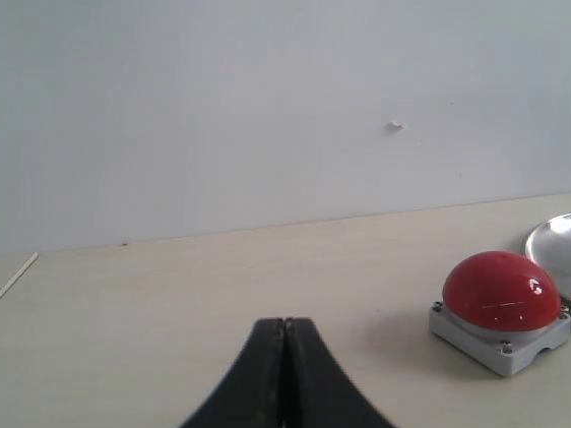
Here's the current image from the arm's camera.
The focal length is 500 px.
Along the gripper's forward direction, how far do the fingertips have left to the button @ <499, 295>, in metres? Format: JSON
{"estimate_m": 0.253}

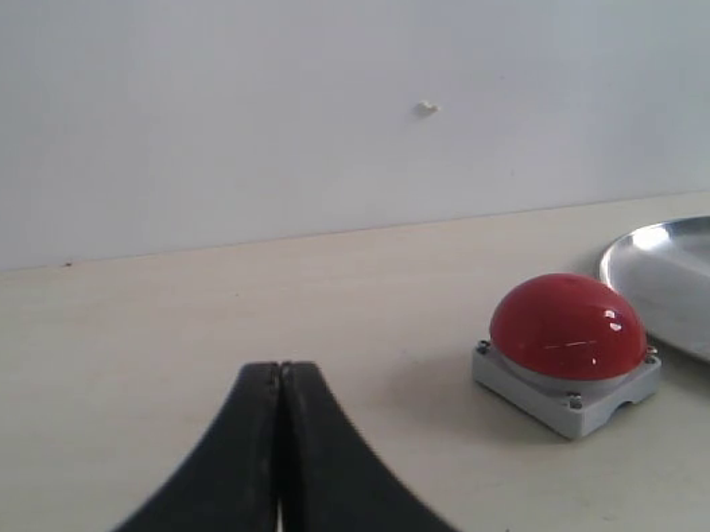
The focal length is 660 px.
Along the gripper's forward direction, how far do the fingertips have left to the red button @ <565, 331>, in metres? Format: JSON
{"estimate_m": 0.253}

